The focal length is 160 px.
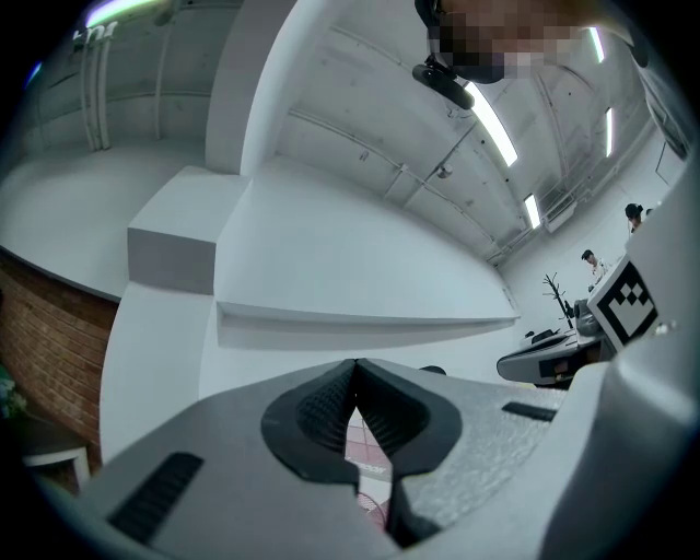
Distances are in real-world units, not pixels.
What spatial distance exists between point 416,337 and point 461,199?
262.9 cm

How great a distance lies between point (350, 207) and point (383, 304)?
0.989 m

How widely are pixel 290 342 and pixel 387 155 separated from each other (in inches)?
88.88

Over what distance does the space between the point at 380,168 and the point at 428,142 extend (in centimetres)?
79.1

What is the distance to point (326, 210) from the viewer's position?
50.09 inches

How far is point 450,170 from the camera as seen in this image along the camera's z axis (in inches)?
62.06

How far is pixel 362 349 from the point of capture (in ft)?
3.091

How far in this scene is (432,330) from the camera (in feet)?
4.371

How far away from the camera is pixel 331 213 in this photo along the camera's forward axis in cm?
128.7

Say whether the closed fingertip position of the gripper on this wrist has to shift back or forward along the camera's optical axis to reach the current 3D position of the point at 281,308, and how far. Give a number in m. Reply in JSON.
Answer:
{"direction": "forward", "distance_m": 0.575}

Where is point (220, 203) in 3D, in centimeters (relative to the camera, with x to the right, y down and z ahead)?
(-58.2, -32.5, 59.0)

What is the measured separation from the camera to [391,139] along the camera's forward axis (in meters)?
1.652

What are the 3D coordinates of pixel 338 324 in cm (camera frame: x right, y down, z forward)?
(-7.2, 28.0, 94.3)

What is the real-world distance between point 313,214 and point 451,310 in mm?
1436

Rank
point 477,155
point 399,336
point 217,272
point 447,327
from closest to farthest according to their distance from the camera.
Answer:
point 217,272 < point 399,336 < point 447,327 < point 477,155

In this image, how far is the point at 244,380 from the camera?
584 mm

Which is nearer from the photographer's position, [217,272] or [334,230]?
[217,272]

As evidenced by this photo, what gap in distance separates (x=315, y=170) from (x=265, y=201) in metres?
0.948

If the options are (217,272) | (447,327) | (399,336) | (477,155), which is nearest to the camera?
(217,272)

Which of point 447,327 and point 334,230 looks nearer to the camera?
point 334,230

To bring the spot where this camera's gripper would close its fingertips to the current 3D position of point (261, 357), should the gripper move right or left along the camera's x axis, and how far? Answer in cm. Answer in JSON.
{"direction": "left", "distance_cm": 42.4}

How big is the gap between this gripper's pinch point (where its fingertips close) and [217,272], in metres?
0.685

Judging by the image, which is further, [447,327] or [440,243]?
[440,243]

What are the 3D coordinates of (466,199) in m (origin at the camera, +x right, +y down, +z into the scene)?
(2.058, -1.374, 2.433)

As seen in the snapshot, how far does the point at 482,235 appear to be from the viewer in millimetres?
2865

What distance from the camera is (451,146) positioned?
5.505 ft

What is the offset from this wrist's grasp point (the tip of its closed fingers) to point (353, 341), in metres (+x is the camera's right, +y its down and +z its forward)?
(0.010, 0.336, 0.836)
